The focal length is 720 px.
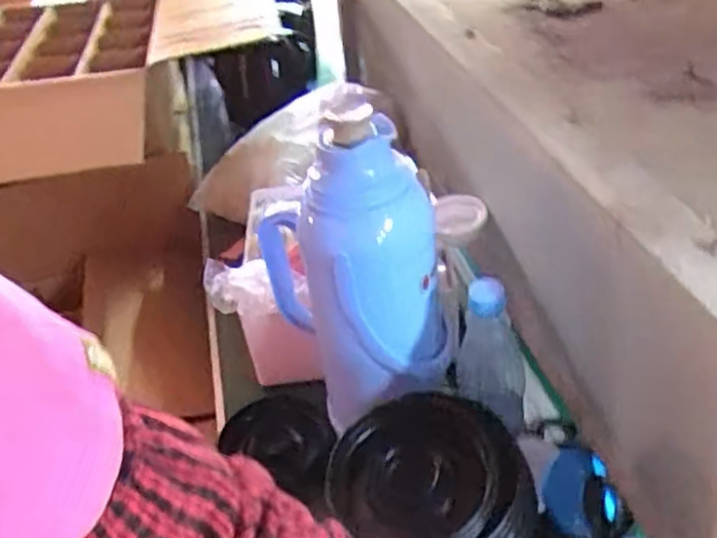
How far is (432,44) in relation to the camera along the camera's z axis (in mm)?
934

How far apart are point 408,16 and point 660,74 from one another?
43.9cm

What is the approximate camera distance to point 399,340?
683 millimetres

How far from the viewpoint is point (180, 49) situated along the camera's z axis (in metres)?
1.20

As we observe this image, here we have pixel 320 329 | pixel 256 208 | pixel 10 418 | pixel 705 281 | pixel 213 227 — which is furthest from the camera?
pixel 213 227

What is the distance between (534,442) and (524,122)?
0.31 metres

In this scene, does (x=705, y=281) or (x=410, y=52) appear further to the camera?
(x=410, y=52)

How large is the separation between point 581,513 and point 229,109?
1.23m

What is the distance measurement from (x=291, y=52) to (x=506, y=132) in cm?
91.6

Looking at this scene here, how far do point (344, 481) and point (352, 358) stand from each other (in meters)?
0.17

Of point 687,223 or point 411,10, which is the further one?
point 411,10

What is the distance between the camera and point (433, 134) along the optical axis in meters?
1.07

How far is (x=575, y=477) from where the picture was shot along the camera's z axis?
680 millimetres

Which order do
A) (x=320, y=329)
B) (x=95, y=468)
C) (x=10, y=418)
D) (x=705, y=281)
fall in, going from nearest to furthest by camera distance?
(x=10, y=418), (x=95, y=468), (x=705, y=281), (x=320, y=329)

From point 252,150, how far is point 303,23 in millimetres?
594

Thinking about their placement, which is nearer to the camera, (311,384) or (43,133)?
(311,384)

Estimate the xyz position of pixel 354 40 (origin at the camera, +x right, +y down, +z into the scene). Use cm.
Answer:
(-0.9, -45.6, 144.3)

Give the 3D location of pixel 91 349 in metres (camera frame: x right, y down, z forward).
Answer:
(-0.123, 0.037, 0.333)

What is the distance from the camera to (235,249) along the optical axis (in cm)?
117.9

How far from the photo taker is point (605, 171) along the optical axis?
595mm

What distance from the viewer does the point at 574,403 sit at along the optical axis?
729 mm

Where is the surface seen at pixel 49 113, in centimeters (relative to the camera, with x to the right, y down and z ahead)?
(-46.8, -23.5, 109.4)

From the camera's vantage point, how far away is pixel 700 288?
0.46 meters
